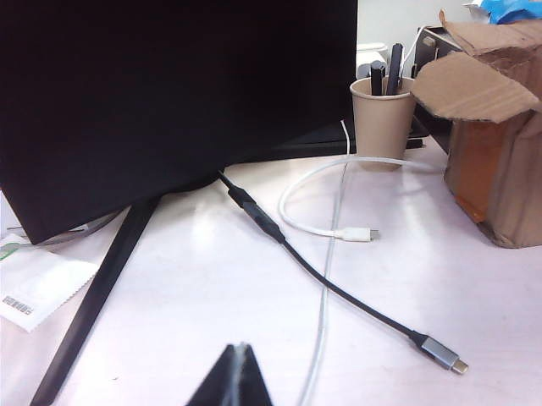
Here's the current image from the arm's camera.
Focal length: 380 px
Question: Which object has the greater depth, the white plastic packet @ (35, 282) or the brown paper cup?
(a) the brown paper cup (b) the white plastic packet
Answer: a

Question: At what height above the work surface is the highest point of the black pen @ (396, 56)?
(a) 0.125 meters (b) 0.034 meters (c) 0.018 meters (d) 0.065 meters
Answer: a

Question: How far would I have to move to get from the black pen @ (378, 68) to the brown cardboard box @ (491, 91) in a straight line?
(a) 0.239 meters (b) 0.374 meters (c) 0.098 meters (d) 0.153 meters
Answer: d

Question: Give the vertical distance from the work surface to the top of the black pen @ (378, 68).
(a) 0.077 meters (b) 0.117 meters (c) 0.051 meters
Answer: b

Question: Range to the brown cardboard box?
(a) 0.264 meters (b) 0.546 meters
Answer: a

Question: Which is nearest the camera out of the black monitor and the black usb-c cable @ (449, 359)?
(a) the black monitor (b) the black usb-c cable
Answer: b

